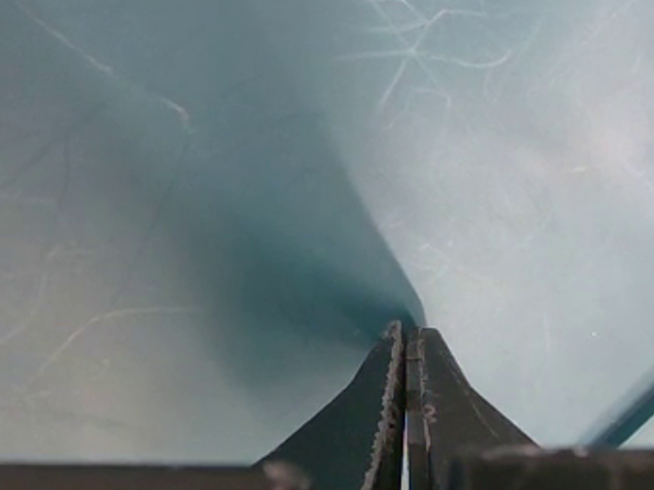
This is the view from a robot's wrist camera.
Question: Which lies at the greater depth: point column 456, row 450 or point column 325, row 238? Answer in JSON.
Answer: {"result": "point column 325, row 238"}

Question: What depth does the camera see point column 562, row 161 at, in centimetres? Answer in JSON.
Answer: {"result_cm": 13.9}

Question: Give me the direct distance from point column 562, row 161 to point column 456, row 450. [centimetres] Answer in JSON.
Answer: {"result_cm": 7.5}

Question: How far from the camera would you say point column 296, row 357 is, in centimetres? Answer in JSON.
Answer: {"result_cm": 14.6}

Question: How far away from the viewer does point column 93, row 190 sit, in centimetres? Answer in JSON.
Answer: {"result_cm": 13.0}

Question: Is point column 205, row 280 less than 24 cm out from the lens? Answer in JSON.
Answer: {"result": true}

